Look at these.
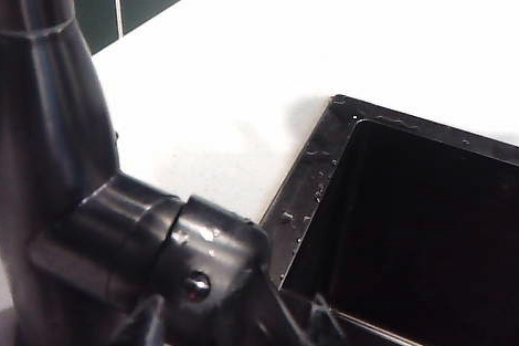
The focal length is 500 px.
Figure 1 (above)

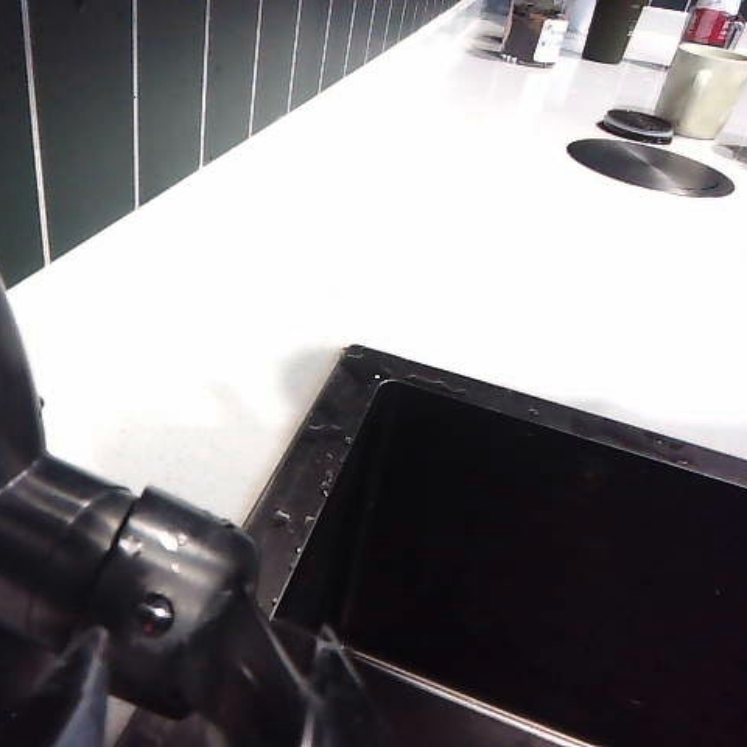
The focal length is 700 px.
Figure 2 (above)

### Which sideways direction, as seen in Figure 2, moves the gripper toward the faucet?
left

